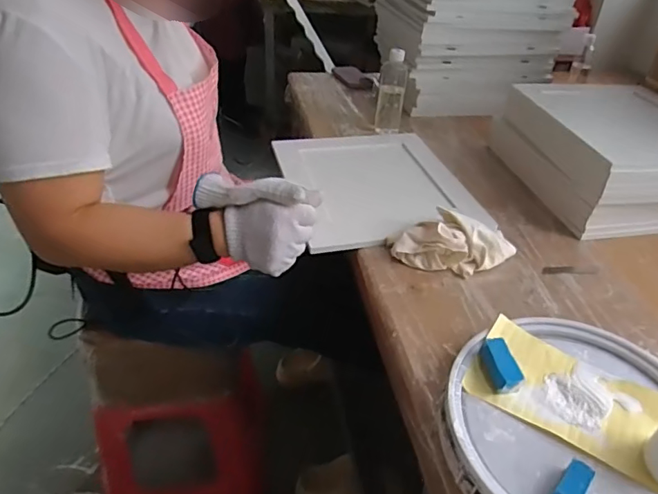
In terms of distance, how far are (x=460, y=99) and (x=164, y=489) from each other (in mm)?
1199

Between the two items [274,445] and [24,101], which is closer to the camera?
[24,101]

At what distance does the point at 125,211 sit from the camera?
64.2 centimetres

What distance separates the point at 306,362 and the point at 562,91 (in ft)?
3.315

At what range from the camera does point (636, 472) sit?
0.497m

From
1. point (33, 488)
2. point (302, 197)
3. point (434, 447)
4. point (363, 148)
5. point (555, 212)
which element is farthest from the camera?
point (33, 488)

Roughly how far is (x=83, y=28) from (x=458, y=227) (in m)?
0.552

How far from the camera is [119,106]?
25.25 inches

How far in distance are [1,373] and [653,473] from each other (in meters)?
1.648

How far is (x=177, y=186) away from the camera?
0.743m

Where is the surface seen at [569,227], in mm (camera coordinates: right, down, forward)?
(432, -35, 874)

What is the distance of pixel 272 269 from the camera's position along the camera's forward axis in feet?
2.101

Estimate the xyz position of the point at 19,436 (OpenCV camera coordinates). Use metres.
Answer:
(-0.786, 0.482, 1.404)

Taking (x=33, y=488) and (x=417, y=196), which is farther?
(x=33, y=488)

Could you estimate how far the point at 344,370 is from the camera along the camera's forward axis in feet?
3.966

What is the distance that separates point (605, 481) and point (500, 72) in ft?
3.373

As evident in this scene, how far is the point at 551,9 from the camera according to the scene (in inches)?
45.27

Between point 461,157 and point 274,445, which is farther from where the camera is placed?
point 274,445

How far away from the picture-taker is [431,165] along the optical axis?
3.395ft

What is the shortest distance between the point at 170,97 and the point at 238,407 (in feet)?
3.247

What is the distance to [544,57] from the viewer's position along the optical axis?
4.033 ft

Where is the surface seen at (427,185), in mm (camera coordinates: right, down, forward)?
(190, -117, 955)

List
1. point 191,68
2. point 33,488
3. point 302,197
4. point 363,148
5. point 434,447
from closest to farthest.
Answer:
point 434,447, point 302,197, point 191,68, point 363,148, point 33,488
